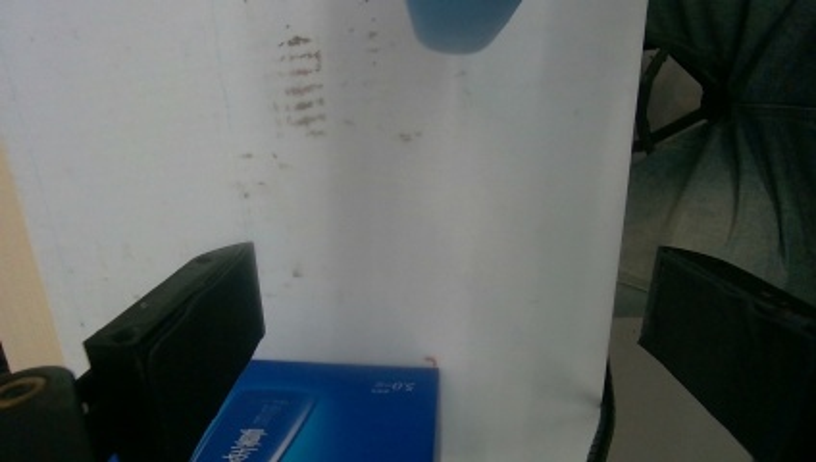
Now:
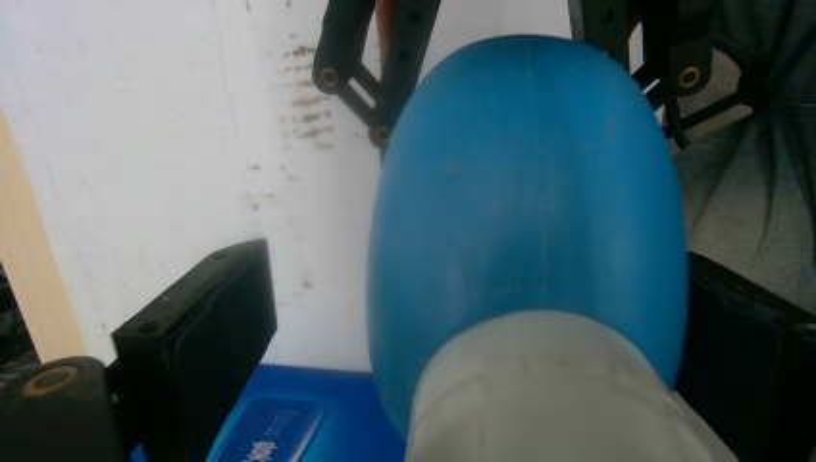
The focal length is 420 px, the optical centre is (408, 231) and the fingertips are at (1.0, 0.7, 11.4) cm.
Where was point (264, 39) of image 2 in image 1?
[260, 29]
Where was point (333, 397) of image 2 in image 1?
[324, 388]
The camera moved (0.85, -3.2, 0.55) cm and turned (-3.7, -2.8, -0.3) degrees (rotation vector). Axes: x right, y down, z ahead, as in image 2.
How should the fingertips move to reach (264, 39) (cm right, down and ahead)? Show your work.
Match in image 1: (260, 29)
Lens distortion: small
Corrected for the turn = (260, 29) rotated by (3.7, 2.8, 0.3) degrees = (279, -3)
Disparity in y = -3 - 39 = -42 px
Pixels from centre = -3 - 231 = -234 px
Depth = (focal length * move down - pixels from centre * move ahead) / disparity = (420 * (-3.2) - (-234) * 0.55) / (-42) = (-1344 - (-128.7)) / (-42) = -1215.3 / (-42) = 28.9 cm
Right of the camera: about -10.0 cm
Down from the camera: about -13.3 cm
Offset = (right, down, depth) - fingertips = (-10.0, -13.3, 28.9) - (1.0, 0.7, 11.4) = (-11.0, -14.0, 17.5) cm
If I closed now, would that point be between the fingertips? no
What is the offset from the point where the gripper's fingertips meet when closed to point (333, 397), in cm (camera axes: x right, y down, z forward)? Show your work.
Match in image 1: (324, 388)
Lens distortion: small
Corrected for the turn = (324, 388) rotated by (3.7, 2.8, 0.3) degrees = (346, 356)
Disparity in y = 356 - 397 = -41 px
Pixels from centre = 356 - 231 = 125 px
Depth = (focal length * move down - pixels from centre * move ahead) / disparity = (420 * (-3.2) - 125 * 0.55) / (-41) = (-1344 - 68.75) / (-41) = -1412.75 / (-41) = 34.5 cm
Right of the camera = (x - centre x) * depth / focal length = (333 - 408) * 34.5 / 420 = -6.2 cm
Down from the camera = (y - centre y) * depth / focal length = (397 - 231) * 34.5 / 420 = 13.6 cm
Offset = (right, down, depth) - fingertips = (-6.2, 13.6, 34.5) - (1.0, 0.7, 11.4) = (-7.2, 12.9, 23.1) cm
If I closed now, would that point be between the fingertips? no
